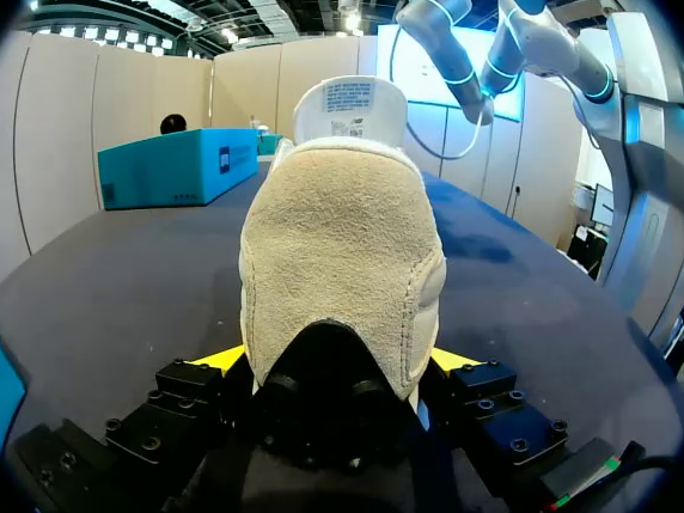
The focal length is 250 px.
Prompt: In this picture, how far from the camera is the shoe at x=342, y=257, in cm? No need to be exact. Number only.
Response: 7

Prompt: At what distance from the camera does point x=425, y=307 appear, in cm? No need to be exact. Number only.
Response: 7

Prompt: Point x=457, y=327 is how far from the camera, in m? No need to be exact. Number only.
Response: 0.18

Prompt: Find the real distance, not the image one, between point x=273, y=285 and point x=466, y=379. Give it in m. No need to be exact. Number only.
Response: 0.07

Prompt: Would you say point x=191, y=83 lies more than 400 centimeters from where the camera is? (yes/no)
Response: No

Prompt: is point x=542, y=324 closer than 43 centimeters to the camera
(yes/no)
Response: Yes

